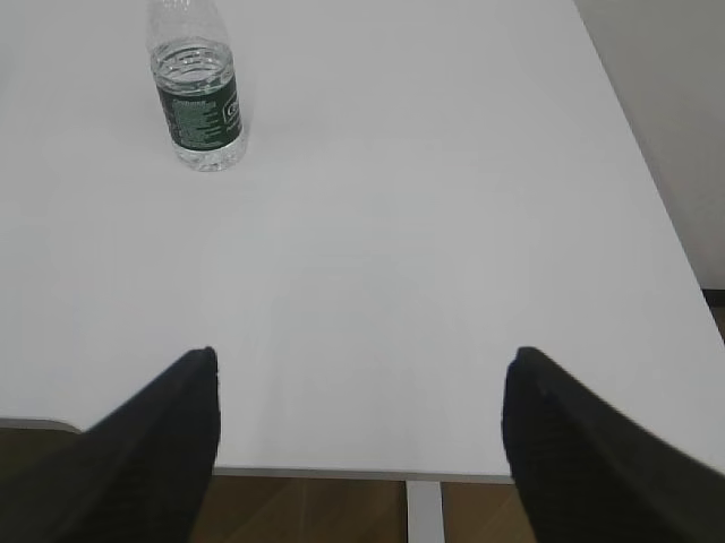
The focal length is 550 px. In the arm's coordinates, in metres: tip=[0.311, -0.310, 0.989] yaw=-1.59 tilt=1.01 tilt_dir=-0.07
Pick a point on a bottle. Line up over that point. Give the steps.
Bottle: at (187, 42)
Going straight down, the gripper lands at: (325, 519)
Gap right in the picture: about -0.105 m
Gap up in the picture: about 0.298 m
Picture right, in the arm's axes = (cos(yaw), sin(yaw)) = (cos(-1.59), sin(-1.59)) = (-0.019, -1.000)
Picture up, in the arm's axes = (-sin(yaw), cos(yaw)) = (1.000, -0.019)
Move = gap right * picture right + gap up * picture up = -0.105 * (-0.019, -1.000) + 0.298 * (1.000, -0.019) = (0.300, 0.099) m
New position = tip + move = (0.311, -0.310) + (0.300, 0.099) = (0.611, -0.211) m
Distance to move = sqrt(0.300^2 + 0.099^2) = 0.316 m
Lined up already (within 0.02 m)? 0.316 >= 0.02, so no
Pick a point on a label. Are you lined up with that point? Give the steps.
Label: at (205, 123)
Going straight down, the gripper lands at: (325, 519)
Gap right in the picture: about -0.098 m
Gap up in the picture: about 0.279 m
Picture right, in the arm's axes = (cos(yaw), sin(yaw)) = (cos(-1.59), sin(-1.59)) = (-0.019, -1.000)
Picture up, in the arm's axes = (-sin(yaw), cos(yaw)) = (1.000, -0.019)
Move = gap right * picture right + gap up * picture up = -0.098 * (-0.019, -1.000) + 0.279 * (1.000, -0.019) = (0.281, 0.093) m
New position = tip + move = (0.311, -0.310) + (0.281, 0.093) = (0.592, -0.217) m
Distance to move = sqrt(0.281^2 + 0.093^2) = 0.296 m
Lined up (within 0.02 m)? 0.296 >= 0.02, so no
